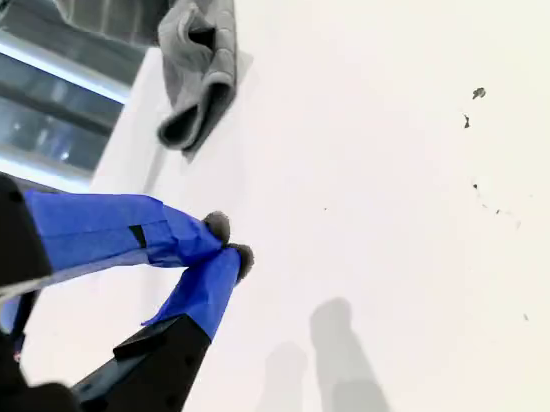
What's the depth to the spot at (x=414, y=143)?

14.6 cm

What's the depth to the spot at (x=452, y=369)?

11.3 cm

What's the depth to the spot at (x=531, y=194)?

11.0 cm

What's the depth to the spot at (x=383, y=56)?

17.3 cm

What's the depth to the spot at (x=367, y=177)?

16.0 cm

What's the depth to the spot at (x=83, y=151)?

203.1 cm

